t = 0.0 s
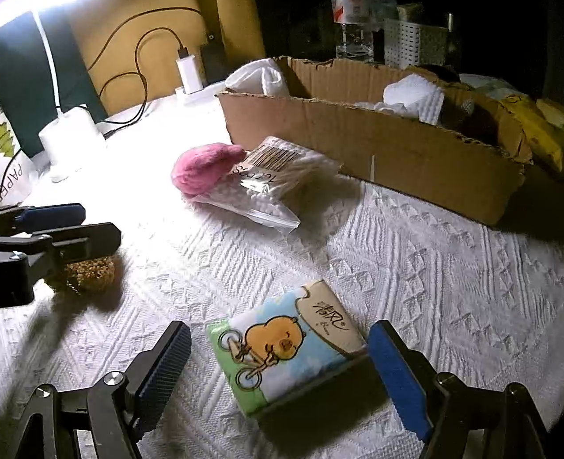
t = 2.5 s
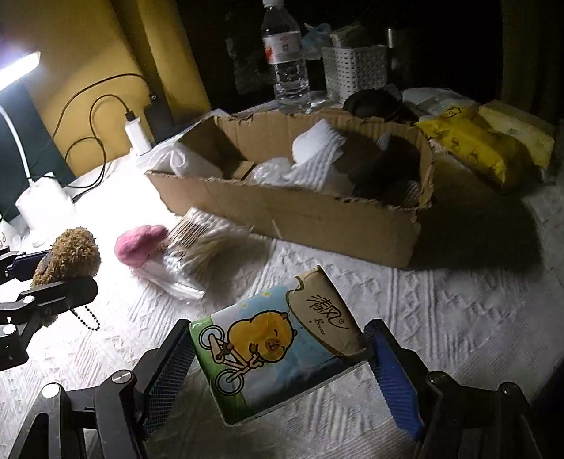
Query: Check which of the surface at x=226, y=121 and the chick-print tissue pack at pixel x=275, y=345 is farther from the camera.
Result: The surface at x=226, y=121.
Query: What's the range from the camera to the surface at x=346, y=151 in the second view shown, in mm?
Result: 281 millimeters.
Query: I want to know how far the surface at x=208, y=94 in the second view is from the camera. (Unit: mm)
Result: 498 millimeters.
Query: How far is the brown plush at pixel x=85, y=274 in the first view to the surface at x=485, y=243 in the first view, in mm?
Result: 292 millimeters.
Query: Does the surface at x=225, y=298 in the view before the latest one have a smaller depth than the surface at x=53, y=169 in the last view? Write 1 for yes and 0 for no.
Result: 1
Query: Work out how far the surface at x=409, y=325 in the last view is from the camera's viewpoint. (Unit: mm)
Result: 170 millimeters.
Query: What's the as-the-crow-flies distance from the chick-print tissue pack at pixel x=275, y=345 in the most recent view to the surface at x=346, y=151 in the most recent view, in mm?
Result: 237 millimeters.
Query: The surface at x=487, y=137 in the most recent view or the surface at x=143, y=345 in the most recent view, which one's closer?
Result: The surface at x=143, y=345 in the most recent view.
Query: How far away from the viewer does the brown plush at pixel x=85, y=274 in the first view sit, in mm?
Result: 150 millimeters.
